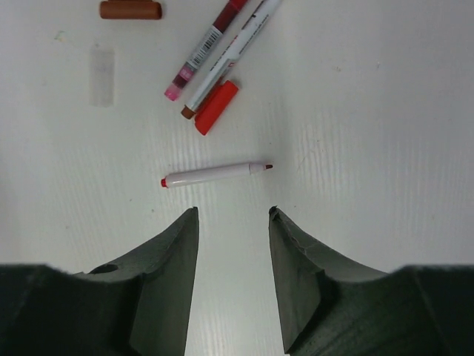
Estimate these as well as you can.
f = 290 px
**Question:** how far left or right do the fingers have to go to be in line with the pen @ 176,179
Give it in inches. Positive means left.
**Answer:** 1.8

